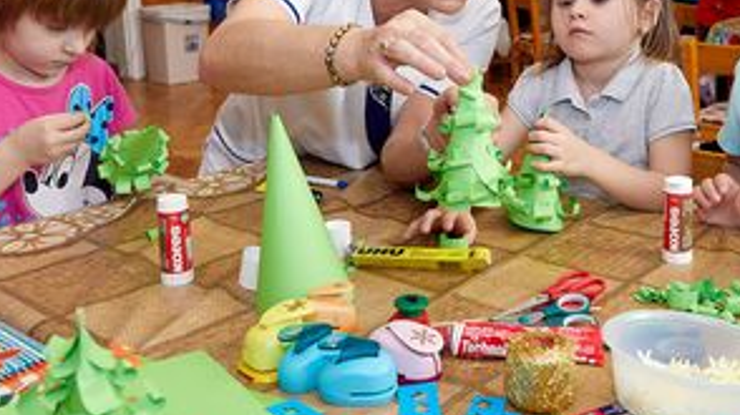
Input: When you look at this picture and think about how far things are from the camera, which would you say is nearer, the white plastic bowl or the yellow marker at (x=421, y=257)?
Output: white plastic bowl
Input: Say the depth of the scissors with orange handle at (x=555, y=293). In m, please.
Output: 1.17
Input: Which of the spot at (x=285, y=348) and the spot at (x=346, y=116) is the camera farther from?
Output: spot at (x=346, y=116)
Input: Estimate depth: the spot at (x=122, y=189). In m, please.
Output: 1.49
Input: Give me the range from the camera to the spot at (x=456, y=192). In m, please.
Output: 1.32
